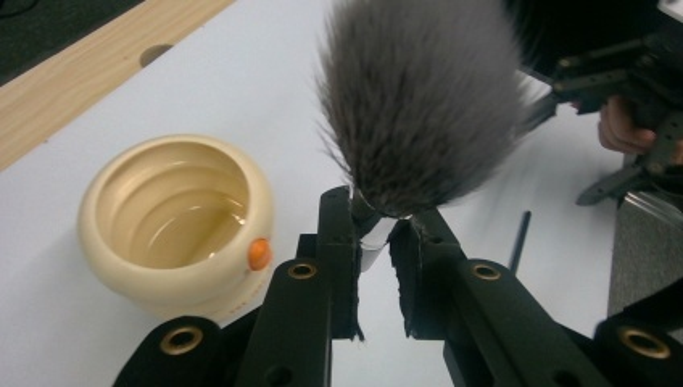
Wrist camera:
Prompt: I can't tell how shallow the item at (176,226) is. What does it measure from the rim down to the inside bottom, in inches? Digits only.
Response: 3.7

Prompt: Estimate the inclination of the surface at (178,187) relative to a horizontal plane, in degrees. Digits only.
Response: 84

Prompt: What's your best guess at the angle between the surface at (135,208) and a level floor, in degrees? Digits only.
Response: 90

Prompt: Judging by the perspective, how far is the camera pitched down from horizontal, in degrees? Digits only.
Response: 60

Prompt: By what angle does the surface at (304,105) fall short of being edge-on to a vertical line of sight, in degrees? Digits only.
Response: 90

